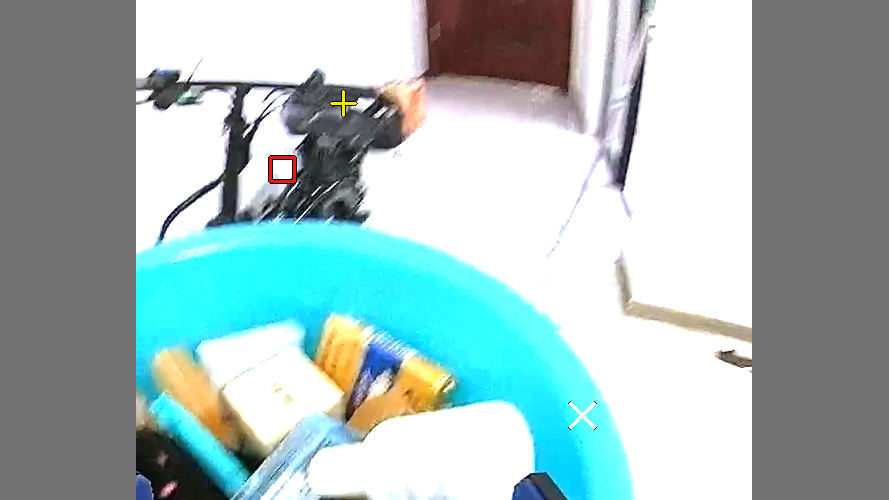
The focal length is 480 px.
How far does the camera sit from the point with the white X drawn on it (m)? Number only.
0.19

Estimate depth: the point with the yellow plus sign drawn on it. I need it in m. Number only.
0.80

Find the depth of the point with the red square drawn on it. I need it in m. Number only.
1.66

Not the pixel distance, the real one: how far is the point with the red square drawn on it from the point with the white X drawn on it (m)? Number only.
1.64

